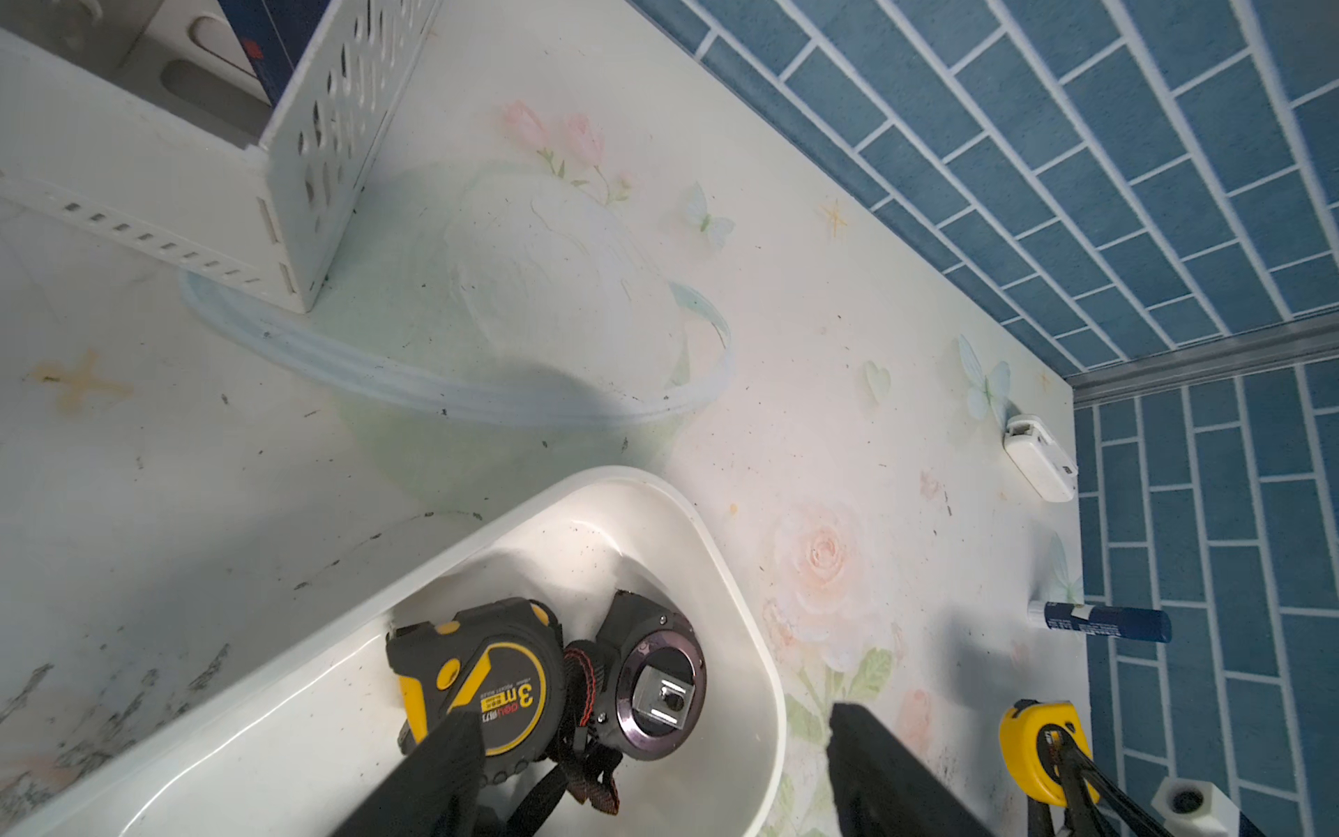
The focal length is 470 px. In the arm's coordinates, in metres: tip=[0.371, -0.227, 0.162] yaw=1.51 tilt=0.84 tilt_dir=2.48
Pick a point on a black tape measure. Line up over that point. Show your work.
Black tape measure: pixel (481, 664)
Where the gripper would land: (503, 629)
Error right in the picture ~ -0.008 m
Error up in the picture ~ -0.012 m
Picture right, in the arm's axes = (cos(yaw), sin(yaw)) = (cos(1.51), sin(1.51)) = (0.061, 0.998)
Picture up, in the arm's axes = (-sin(yaw), cos(yaw)) = (-0.998, 0.061)
Move = error right * picture right + error up * picture up = -0.008 * (0.061, 0.998) + (-0.012) * (-0.998, 0.061) = (0.011, -0.009) m
New position = tip + move = (0.371, -0.227) + (0.011, -0.009) = (0.382, -0.236) m
Length of the move = sqrt(0.011**2 + (-0.009)**2) = 0.014 m
Lined up already (within 0.02 m)? 0.014 < 0.02, so yes
